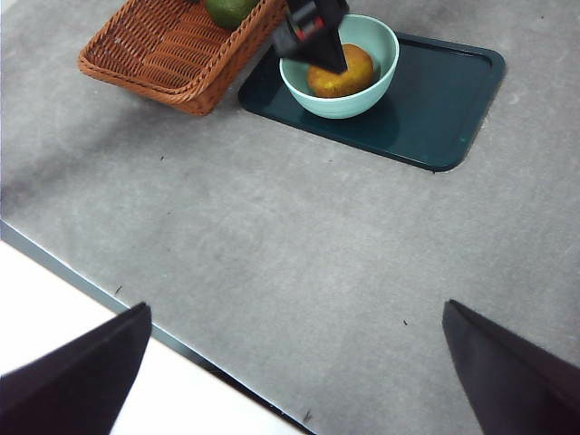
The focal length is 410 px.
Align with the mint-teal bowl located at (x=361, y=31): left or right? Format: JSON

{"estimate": "right"}

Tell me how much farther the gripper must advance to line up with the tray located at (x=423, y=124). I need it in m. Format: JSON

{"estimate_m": 0.321}

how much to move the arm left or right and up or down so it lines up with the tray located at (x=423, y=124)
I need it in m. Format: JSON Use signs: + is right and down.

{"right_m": 0.129, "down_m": -0.008}

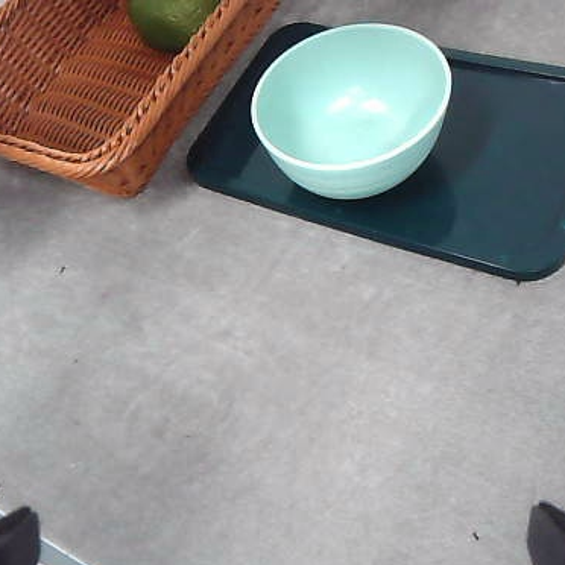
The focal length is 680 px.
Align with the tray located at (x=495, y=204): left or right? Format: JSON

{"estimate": "right"}

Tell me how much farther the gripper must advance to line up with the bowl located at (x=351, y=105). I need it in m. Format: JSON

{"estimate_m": 0.391}

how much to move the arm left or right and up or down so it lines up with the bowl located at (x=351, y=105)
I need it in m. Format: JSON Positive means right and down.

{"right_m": 0.045, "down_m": -0.066}

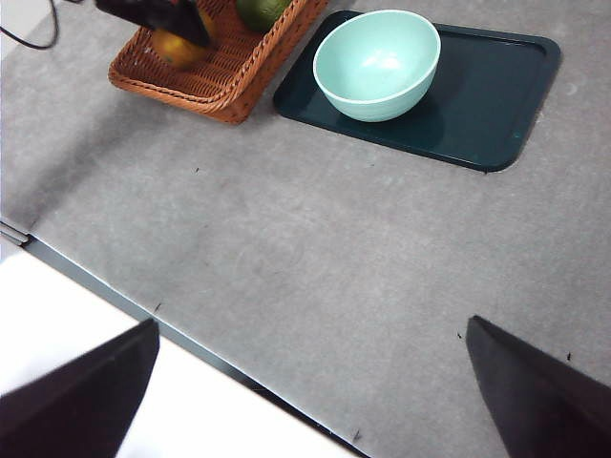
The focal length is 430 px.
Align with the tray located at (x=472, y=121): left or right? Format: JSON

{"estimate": "right"}

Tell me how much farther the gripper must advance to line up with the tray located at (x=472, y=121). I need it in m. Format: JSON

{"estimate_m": 0.316}

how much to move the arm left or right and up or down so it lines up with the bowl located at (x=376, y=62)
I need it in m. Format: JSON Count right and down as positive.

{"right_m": 0.067, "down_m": -0.070}

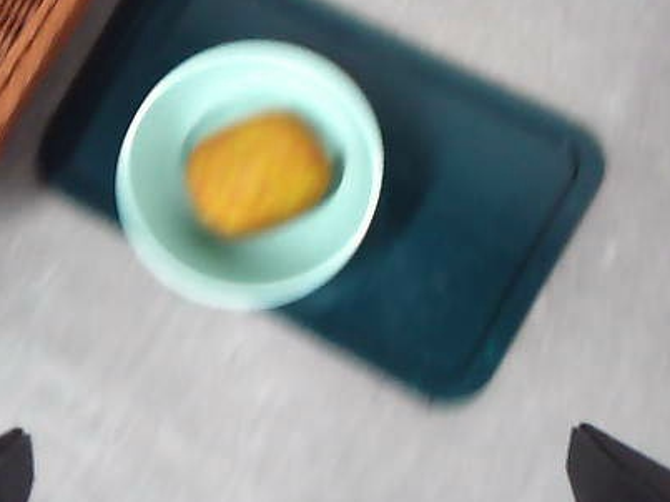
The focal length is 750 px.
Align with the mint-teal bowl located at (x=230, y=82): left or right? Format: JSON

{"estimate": "left"}

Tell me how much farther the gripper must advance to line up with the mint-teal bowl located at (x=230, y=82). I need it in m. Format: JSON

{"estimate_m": 0.262}

